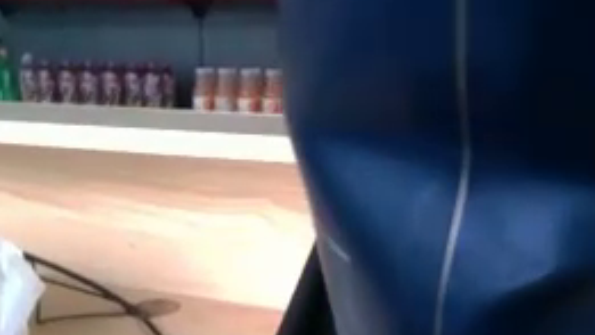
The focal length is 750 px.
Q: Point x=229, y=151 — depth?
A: 1.9 ft
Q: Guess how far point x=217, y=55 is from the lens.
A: 7.0 ft
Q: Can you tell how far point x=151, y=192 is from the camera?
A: 2.4 ft
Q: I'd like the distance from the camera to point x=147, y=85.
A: 6.8 ft
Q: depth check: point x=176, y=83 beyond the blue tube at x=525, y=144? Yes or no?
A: yes
